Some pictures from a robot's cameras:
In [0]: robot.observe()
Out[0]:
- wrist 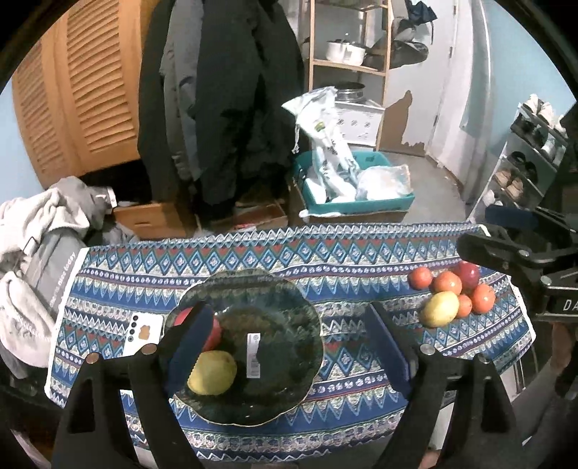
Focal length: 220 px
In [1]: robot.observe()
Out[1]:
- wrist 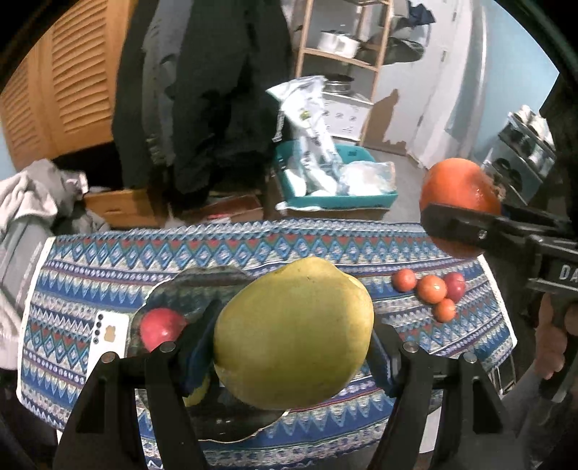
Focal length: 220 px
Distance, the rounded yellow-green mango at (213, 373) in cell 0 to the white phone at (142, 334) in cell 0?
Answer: It's about 17.3 cm.
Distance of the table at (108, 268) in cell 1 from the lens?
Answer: It's 30.7 cm away.
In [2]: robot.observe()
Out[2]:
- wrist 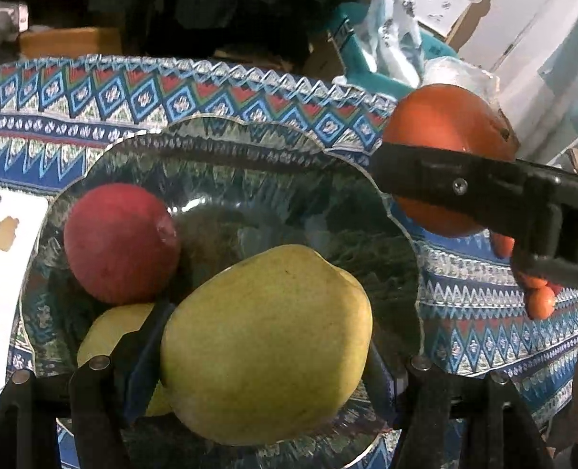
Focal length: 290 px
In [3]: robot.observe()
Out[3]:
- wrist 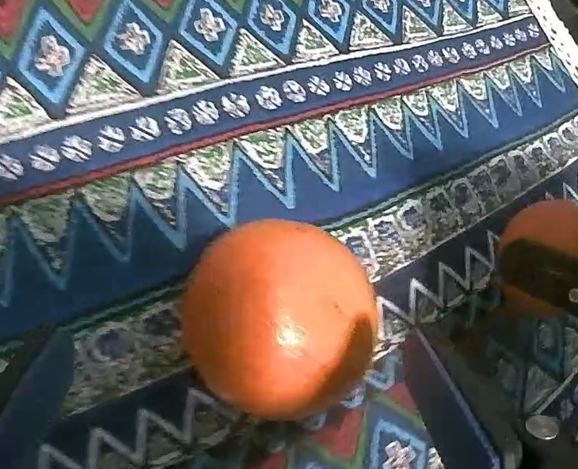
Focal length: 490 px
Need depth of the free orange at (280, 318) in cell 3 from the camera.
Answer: It's 12.8 cm away.
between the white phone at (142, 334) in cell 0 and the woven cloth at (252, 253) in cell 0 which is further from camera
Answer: The woven cloth.
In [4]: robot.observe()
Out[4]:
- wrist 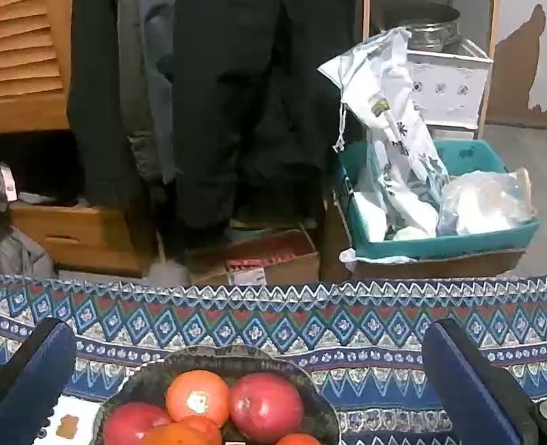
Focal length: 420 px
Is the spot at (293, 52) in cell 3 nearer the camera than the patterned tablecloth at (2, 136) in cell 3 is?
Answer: No.
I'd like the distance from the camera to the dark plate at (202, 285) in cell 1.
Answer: About 31.9 cm from the camera.
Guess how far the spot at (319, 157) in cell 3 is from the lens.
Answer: Looks like 21.3 cm.
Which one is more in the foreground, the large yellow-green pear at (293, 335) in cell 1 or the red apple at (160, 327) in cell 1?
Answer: The large yellow-green pear, I think.
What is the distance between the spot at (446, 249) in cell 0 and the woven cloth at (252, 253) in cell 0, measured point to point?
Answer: They're about 46.5 cm apart.
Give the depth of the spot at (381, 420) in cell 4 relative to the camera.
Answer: Depth: 38.2 cm.
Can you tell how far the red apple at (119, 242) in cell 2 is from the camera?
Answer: Roughly 13.2 cm from the viewpoint.
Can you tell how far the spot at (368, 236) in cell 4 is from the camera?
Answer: Roughly 63.4 cm.
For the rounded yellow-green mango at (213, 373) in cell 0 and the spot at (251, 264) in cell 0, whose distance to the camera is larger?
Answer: The spot at (251, 264) in cell 0, by depth.
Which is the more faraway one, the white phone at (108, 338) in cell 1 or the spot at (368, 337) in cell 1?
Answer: The white phone at (108, 338) in cell 1, it's more distant.
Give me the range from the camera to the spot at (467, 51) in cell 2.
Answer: About 126.5 cm.
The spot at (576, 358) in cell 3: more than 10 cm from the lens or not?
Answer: Yes.
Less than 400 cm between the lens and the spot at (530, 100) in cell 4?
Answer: Yes.
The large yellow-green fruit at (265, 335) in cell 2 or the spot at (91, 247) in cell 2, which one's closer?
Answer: The large yellow-green fruit at (265, 335) in cell 2 is nearer the lens.
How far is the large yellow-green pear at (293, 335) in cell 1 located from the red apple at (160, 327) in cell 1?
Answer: Estimated: 24.5 cm.
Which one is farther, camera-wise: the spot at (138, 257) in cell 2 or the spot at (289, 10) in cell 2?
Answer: I think the spot at (289, 10) in cell 2.
